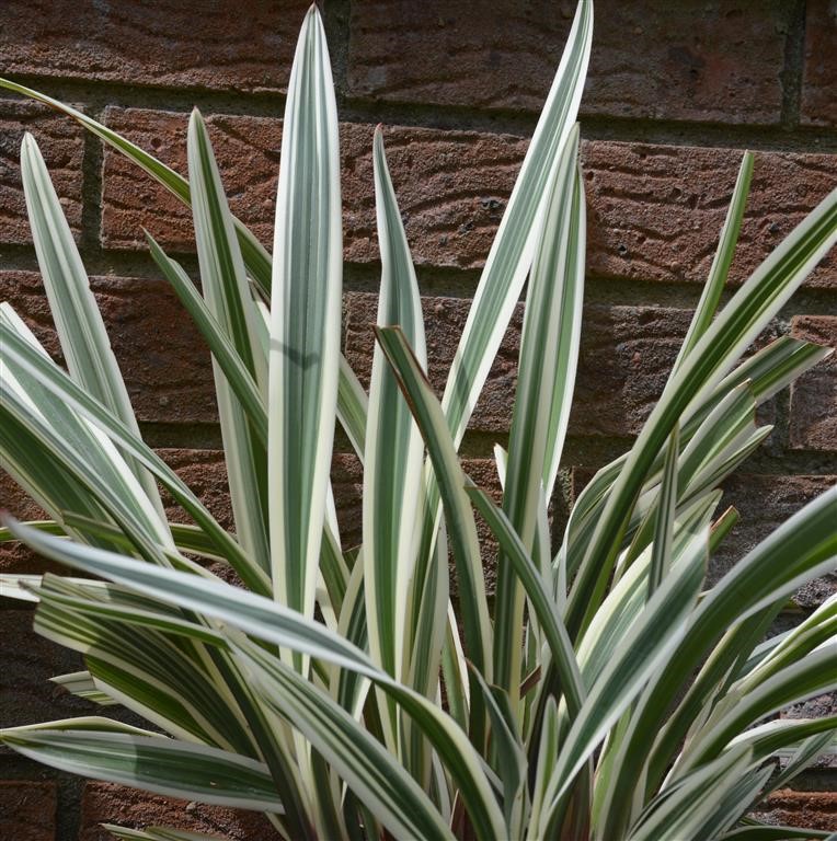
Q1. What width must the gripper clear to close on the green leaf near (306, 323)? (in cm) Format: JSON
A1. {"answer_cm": 2.9}

